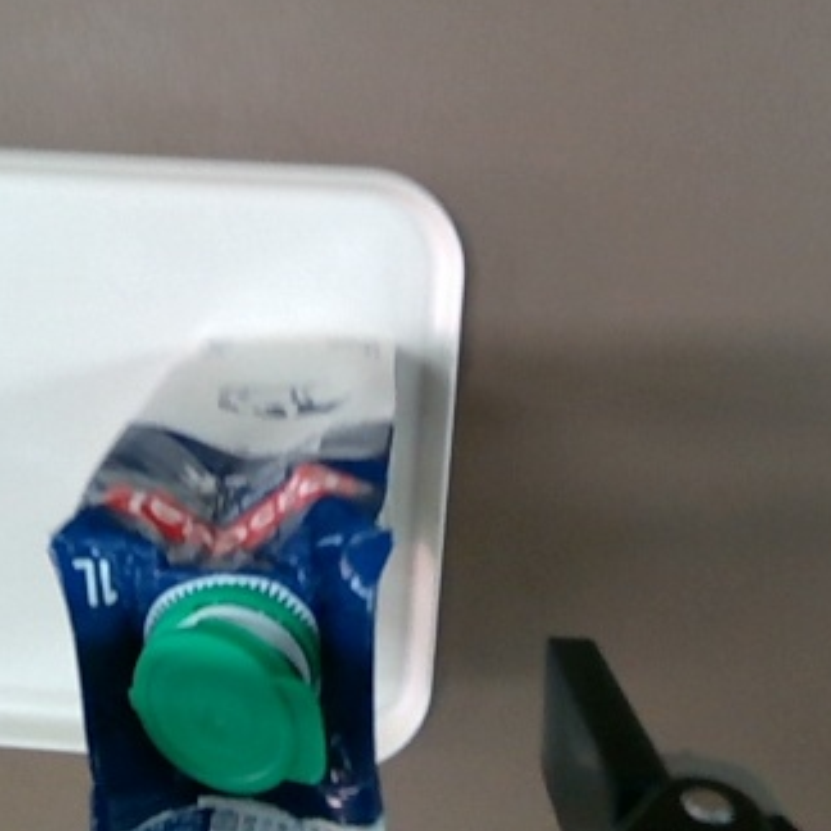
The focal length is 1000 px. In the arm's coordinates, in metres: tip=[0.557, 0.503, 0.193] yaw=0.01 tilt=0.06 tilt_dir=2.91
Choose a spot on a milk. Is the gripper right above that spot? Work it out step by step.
Milk: pixel (232, 645)
Going straight down, the gripper lands at: (262, 658)
Offset right in the image ≈ -0.006 m
Offset up in the image ≈ 0.002 m
Image right, in the arm's axes = (cos(yaw), sin(yaw)) = (cos(0.01), sin(0.01)) = (1.000, 0.010)
Image up, in the arm's axes = (-sin(yaw), cos(yaw)) = (-0.010, 1.000)
Move = offset right × image right + offset up × image up = -0.006 × (1.000, 0.010) + 0.002 × (-0.010, 1.000) = (-0.006, 0.002) m
Target = tip + move = (0.557, 0.503) + (-0.006, 0.002) = (0.551, 0.505) m
Distance to move = √((-0.006)² + 0.002²) = 0.006 m
Lined up (within 0.02 m)? 0.006 < 0.02, so yes
